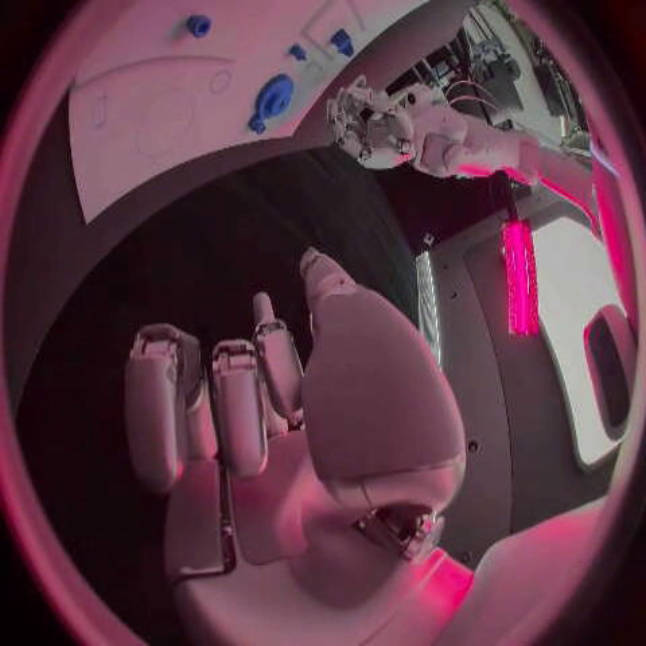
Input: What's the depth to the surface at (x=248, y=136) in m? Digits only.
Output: 0.215
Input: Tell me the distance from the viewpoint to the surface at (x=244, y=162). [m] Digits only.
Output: 0.281
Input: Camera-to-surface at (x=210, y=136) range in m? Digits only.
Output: 0.154
